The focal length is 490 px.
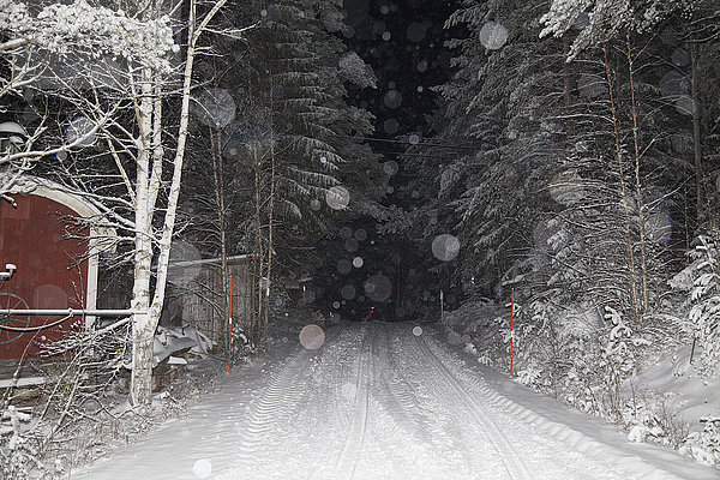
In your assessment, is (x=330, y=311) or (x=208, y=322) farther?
(x=330, y=311)

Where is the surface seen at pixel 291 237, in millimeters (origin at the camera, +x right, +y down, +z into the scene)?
(-2825, -123, 20188)

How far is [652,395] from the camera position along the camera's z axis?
27.1ft

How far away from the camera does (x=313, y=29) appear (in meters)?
21.2

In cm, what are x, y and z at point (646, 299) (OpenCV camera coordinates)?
(592, 123, 1020)

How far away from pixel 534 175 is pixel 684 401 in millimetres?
8249

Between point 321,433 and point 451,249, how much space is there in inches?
843

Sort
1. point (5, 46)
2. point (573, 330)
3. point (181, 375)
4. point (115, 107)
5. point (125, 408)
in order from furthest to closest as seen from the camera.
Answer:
point (181, 375) → point (573, 330) → point (125, 408) → point (115, 107) → point (5, 46)

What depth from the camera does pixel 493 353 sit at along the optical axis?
14984mm

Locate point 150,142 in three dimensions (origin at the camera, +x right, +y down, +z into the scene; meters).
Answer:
(-3.91, -1.83, 9.22)

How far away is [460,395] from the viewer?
980 centimetres

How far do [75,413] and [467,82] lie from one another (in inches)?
821

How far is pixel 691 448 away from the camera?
5.92 meters

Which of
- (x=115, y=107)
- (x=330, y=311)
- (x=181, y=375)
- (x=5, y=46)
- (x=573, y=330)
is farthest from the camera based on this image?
(x=330, y=311)

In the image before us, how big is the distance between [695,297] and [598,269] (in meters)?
3.33

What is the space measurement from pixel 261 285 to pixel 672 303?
1166 centimetres

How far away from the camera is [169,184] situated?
9516 mm

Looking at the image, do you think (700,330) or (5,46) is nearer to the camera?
(5,46)

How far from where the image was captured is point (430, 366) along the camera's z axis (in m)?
13.1

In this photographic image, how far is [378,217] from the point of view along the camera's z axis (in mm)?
24938

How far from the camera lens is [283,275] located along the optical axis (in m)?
25.0

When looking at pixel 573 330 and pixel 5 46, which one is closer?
pixel 5 46

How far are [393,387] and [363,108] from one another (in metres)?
16.8
